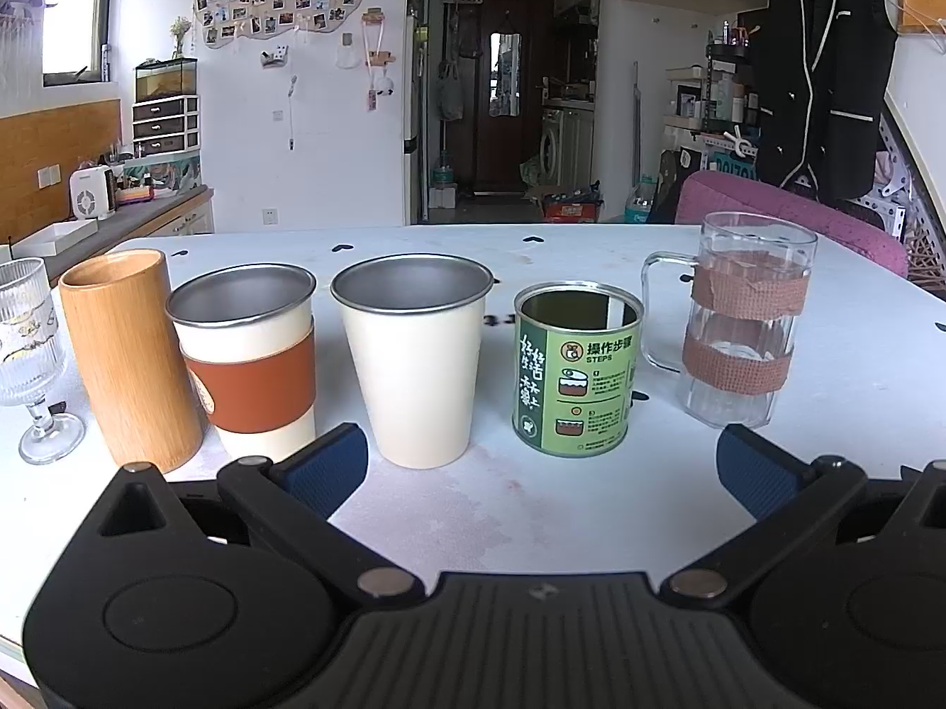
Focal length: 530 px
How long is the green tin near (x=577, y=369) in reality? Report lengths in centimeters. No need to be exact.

10 cm

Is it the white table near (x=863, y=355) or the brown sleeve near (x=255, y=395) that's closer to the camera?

the brown sleeve

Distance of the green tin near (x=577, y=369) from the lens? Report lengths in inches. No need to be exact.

10 in

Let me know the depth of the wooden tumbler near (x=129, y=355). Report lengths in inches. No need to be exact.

8 in

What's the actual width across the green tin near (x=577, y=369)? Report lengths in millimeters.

64 mm

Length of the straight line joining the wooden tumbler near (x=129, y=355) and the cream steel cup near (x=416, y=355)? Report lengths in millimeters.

151 mm

